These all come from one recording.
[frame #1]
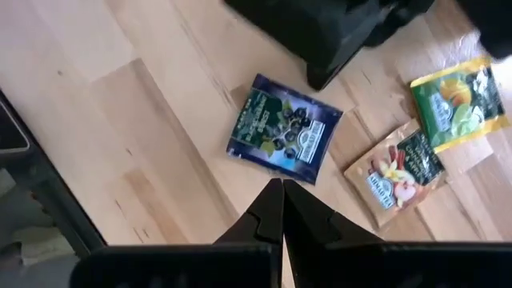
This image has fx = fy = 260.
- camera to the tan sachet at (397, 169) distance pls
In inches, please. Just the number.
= 8.4
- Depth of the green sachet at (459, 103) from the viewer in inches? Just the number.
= 8.7
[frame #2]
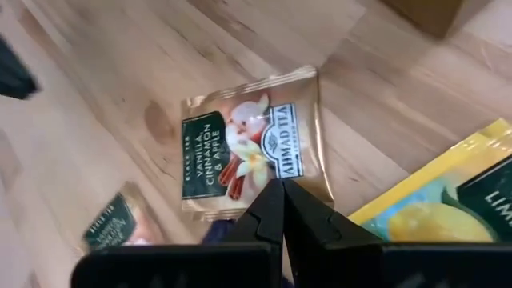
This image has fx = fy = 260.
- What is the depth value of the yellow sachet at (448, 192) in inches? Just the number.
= 3.5
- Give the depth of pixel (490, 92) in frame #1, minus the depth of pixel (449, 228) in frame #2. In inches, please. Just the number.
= 5.4
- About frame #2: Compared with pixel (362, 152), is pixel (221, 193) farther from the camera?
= yes
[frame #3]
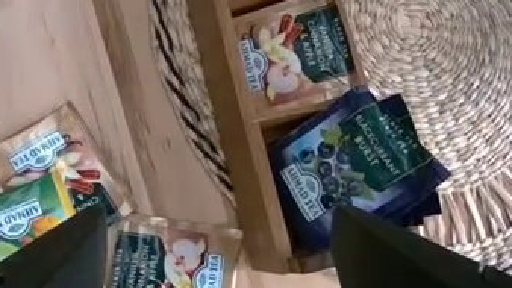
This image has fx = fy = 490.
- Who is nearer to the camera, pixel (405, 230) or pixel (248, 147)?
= pixel (405, 230)
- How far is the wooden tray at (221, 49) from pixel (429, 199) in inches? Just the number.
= 5.3
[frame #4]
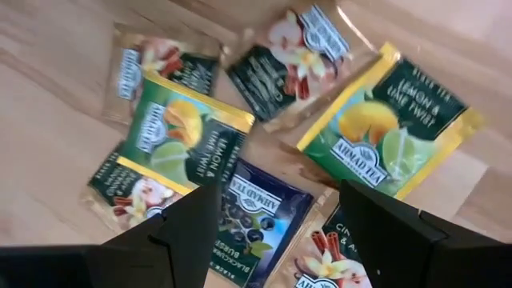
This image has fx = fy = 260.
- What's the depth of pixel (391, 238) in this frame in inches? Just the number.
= 2.9
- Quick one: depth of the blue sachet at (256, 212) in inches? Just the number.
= 6.3
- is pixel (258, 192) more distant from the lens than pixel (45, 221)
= no
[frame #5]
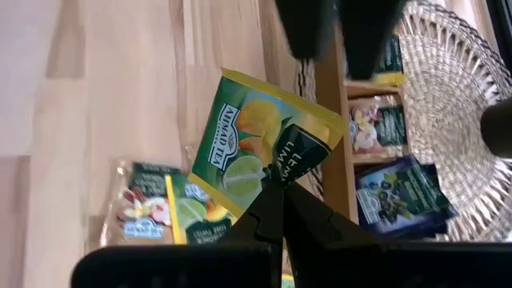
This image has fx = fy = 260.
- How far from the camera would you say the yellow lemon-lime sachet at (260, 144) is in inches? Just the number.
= 4.5
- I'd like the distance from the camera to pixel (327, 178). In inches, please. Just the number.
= 10.9
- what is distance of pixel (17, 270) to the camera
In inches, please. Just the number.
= 8.0
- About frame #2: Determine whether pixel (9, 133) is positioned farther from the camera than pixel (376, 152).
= yes
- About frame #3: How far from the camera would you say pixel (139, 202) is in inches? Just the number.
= 11.3
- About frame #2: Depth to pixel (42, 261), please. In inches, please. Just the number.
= 7.4
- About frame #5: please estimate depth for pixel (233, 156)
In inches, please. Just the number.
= 4.8
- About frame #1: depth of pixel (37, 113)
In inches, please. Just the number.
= 7.2
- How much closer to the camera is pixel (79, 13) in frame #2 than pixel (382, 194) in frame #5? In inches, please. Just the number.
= 2.0
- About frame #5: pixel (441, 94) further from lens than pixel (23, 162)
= yes
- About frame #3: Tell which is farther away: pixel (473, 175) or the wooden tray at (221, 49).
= pixel (473, 175)
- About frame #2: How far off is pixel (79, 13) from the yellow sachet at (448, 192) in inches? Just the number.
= 10.2
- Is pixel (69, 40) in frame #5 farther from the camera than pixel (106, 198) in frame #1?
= yes
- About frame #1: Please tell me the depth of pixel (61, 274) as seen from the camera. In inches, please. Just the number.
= 7.2
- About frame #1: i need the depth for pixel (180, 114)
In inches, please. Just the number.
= 7.7
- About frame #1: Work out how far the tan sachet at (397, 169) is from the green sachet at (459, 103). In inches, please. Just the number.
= 3.2
